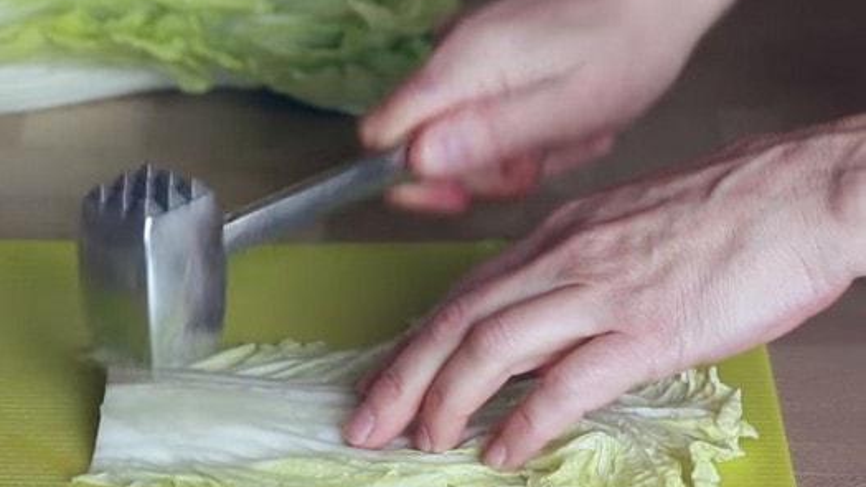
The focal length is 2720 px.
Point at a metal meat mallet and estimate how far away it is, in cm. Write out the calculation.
Pixel: (188, 255)
Endpoints: (86, 304), (400, 149)
Size in the image = √((400 - 86)² + (304 - 149)²) = 350 px
Real size ≈ 12.3 cm
Depth = focal length · real size / size in the image = 2720 · 12.3 / 350 = 95.6 cm
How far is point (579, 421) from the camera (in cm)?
93.8
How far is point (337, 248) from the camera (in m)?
1.054
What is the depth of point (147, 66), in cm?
115.8
